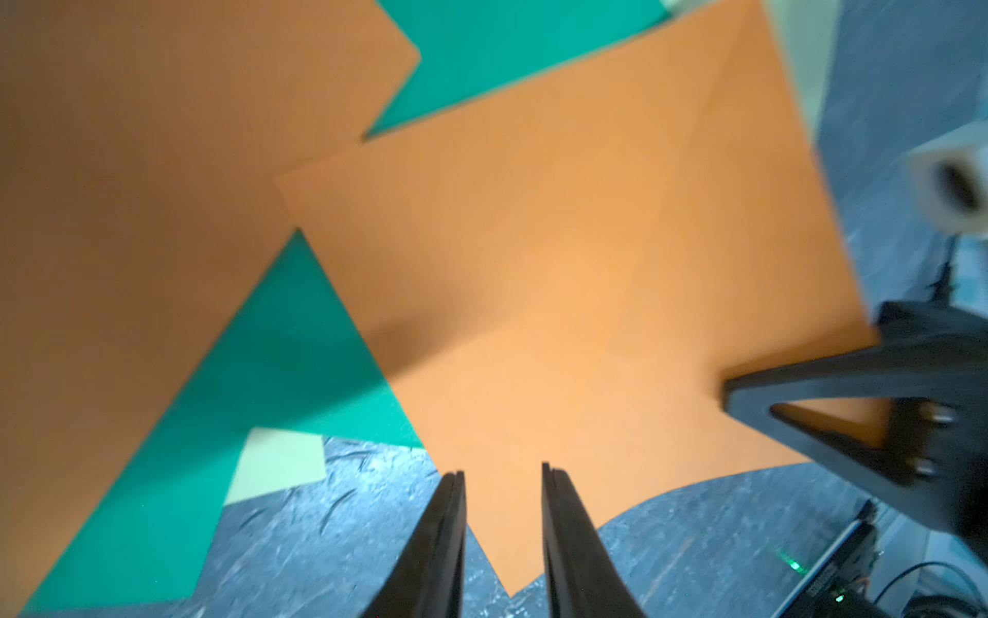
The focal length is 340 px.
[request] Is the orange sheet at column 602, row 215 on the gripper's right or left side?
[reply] Right.
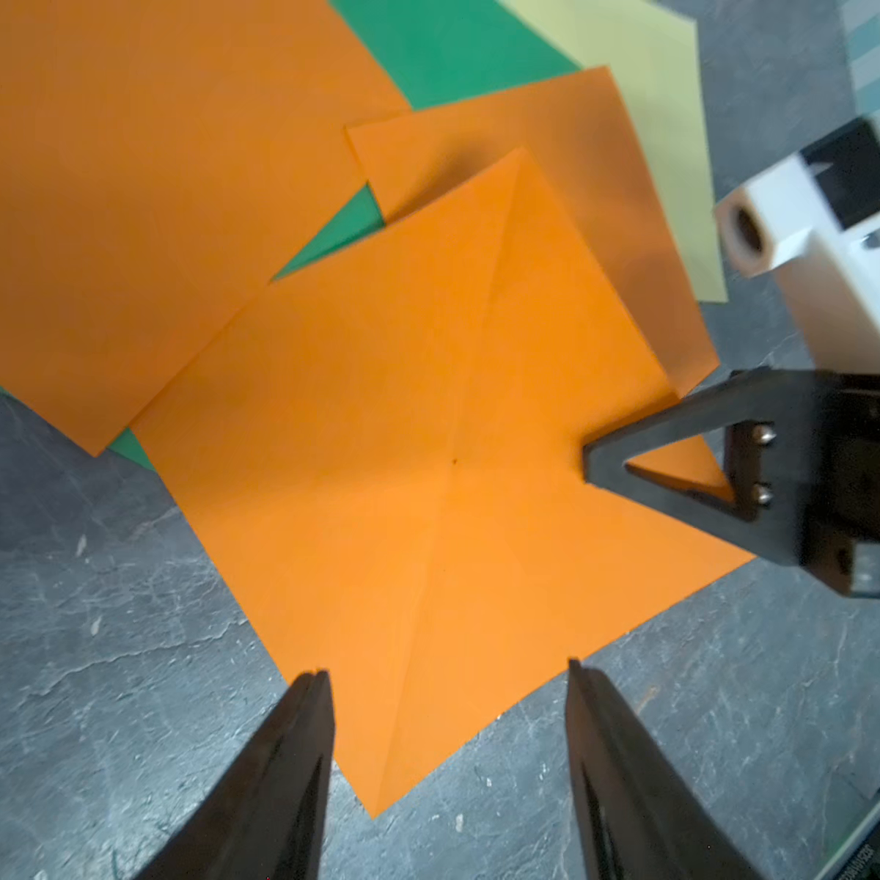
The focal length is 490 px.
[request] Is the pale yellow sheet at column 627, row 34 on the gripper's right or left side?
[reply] Right.
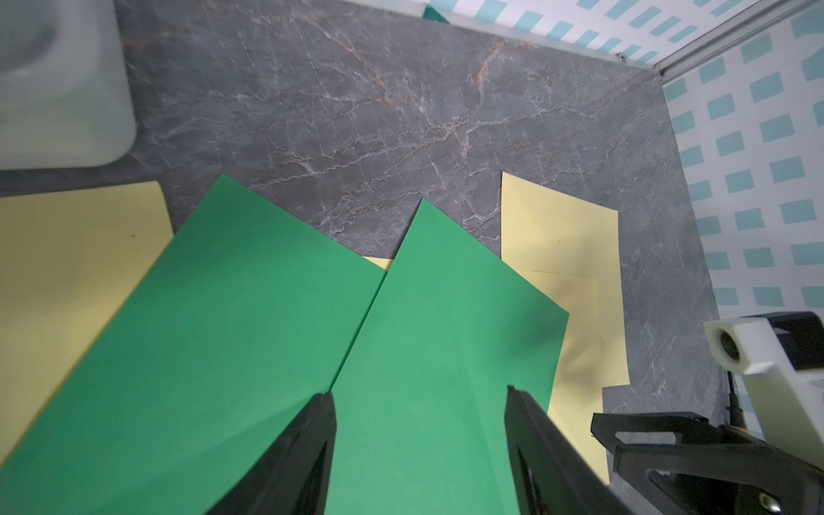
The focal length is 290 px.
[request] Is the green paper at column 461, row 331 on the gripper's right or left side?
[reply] Right.
